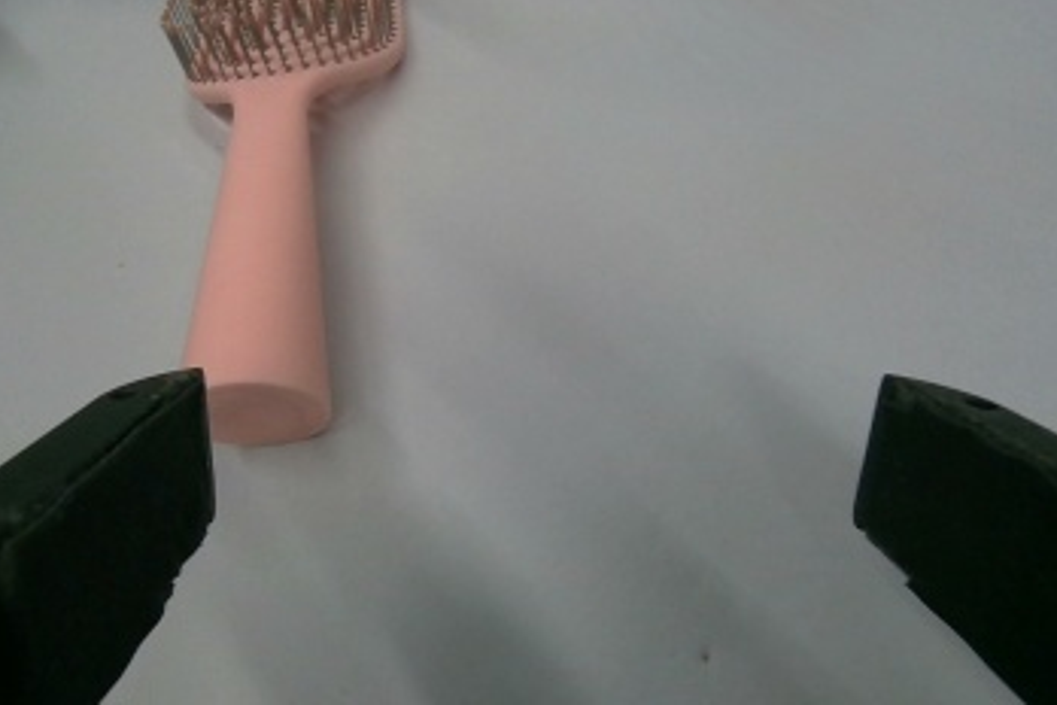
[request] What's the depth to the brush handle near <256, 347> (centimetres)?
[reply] 12.4 centimetres
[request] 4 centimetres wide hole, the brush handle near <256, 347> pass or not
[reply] Yes
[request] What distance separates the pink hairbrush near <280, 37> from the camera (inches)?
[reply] 8.0 inches
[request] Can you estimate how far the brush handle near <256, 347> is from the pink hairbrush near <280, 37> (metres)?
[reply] 0.124 metres
